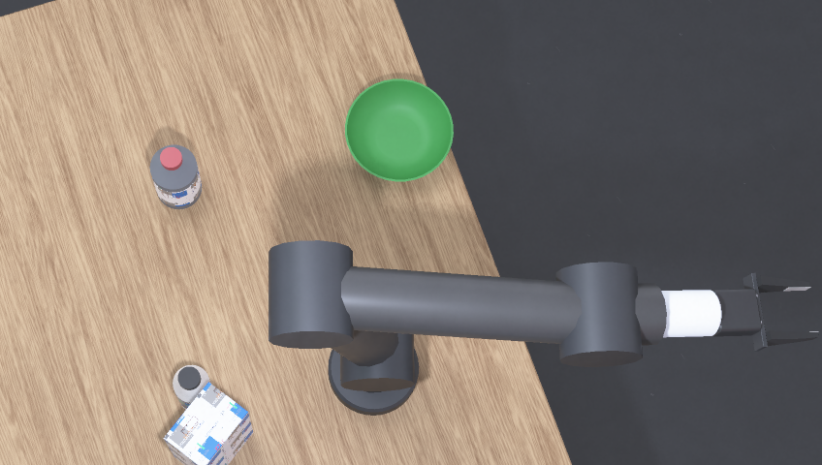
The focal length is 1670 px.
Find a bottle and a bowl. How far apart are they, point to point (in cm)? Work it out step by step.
Bottle: pixel (189, 384), depth ≈ 222.9 cm
Bowl: pixel (398, 130), depth ≈ 247.6 cm
Offset across the image ≈ 44.9 cm
Depth offset = 247.6 - 222.9 = 24.7 cm
Straight-line distance = √(offset across the image² + depth offset²) = √(44.9² + 24.7²) = 51.2 cm
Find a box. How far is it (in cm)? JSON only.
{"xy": [209, 429], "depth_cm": 217.1}
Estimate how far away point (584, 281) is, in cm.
194.6
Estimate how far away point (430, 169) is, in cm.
242.9
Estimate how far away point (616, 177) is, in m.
3.428
